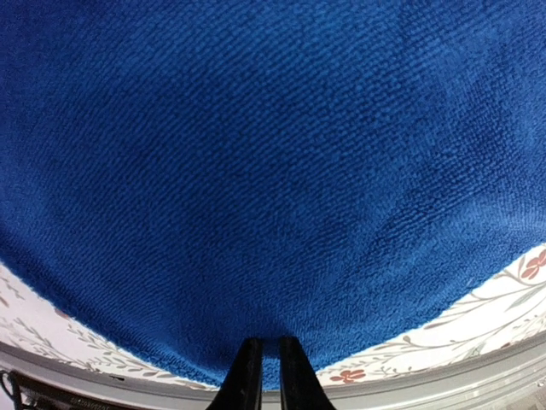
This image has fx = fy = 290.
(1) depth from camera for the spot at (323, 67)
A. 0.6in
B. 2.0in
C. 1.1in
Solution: B
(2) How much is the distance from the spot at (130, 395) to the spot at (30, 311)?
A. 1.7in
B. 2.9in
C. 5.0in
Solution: B
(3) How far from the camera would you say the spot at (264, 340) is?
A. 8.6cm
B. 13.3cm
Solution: A
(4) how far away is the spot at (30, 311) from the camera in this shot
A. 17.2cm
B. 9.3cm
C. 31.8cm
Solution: B
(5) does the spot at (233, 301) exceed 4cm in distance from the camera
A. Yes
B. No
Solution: A
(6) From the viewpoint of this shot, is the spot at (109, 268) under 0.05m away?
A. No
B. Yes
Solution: A
